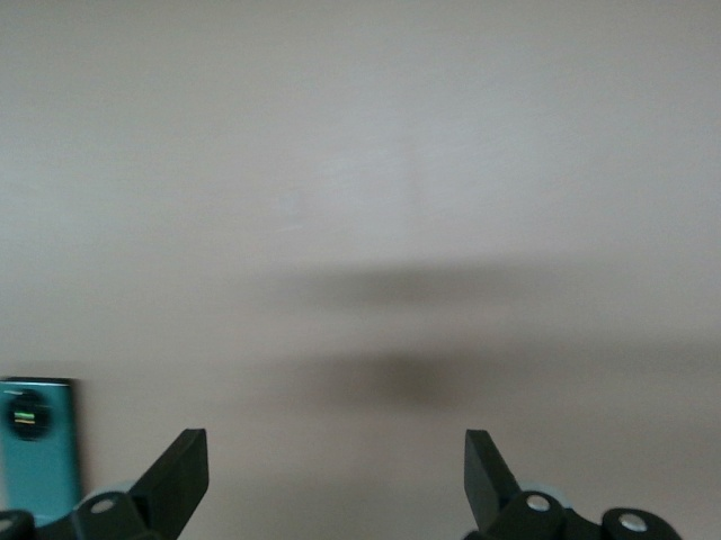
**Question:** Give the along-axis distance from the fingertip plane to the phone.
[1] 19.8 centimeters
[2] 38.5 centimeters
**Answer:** 1

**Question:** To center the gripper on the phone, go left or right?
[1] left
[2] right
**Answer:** 1

